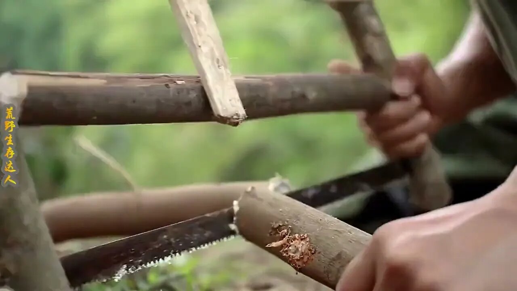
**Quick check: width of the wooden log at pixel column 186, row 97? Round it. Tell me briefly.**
0.04 metres wide.

